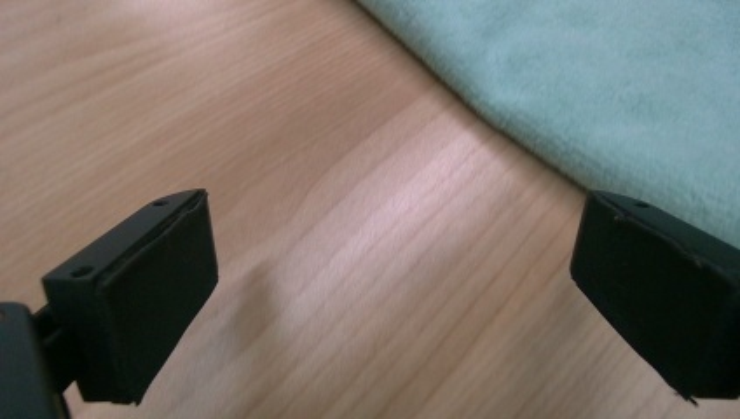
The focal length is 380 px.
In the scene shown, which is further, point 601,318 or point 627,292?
point 601,318

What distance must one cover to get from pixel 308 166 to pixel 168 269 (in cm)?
6.9

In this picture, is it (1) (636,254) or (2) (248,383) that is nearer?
(1) (636,254)

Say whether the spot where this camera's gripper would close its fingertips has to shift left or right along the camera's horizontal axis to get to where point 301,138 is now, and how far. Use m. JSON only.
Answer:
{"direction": "left", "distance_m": 0.035}

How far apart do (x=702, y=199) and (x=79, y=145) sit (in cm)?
21.0

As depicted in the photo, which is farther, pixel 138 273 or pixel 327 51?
pixel 327 51

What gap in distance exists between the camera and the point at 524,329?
110 mm

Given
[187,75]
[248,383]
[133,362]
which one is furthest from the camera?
[187,75]

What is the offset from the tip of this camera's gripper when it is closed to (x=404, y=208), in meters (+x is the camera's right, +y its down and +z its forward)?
(0.001, -0.002, 0.014)

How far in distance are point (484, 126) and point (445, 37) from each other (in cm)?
4.0

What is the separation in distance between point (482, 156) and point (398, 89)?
1.63 inches

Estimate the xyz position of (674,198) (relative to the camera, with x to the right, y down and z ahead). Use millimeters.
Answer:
(92, -4, 114)

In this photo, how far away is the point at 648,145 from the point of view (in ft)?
0.419

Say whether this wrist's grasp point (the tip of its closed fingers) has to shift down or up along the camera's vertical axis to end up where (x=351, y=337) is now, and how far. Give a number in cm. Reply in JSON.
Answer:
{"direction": "down", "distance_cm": 3.5}

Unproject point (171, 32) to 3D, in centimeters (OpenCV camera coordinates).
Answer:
(-8.3, -7.5, 15.8)

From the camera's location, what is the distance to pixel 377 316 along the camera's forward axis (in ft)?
0.366

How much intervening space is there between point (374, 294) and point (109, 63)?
0.461ft

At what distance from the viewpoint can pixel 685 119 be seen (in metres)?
0.134

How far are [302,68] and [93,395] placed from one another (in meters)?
0.126

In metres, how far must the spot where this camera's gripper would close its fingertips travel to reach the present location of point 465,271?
0.027

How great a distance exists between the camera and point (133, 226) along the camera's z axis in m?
0.069

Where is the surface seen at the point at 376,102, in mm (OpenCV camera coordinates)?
(2, -41, 144)

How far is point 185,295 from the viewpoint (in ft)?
0.251

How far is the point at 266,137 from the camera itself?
0.137 meters

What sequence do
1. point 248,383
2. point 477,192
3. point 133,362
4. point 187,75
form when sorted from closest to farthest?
point 133,362 < point 248,383 < point 477,192 < point 187,75

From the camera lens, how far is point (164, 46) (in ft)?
0.508

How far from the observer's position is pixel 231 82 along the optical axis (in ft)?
0.482
